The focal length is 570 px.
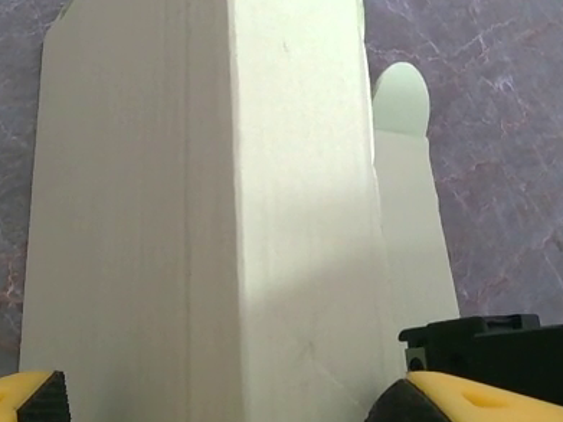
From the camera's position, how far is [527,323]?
0.141 metres

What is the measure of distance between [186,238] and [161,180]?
1.4 cm

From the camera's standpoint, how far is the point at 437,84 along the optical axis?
313 millimetres

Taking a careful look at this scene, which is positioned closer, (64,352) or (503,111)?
(64,352)

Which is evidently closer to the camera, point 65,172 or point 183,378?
point 183,378

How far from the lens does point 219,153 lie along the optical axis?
8.5 cm

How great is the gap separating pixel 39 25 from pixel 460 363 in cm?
15.8

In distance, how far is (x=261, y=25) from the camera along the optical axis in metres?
0.092

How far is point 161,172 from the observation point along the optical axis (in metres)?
0.098

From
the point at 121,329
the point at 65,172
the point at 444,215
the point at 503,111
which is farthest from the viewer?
the point at 503,111

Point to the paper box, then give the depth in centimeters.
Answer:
(202, 202), 8.7 centimeters

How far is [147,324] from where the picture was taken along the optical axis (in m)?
0.094

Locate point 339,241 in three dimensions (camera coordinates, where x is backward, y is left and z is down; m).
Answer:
(-0.094, -0.009, 0.005)

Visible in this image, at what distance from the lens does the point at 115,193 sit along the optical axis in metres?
0.111

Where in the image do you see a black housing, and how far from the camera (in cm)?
(519,353), 11.9 cm

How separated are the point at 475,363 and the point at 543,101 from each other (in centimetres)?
30.7

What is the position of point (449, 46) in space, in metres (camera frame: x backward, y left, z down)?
(-0.333, -0.096, -0.095)

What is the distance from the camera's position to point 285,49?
9.5cm

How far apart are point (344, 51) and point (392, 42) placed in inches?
8.09
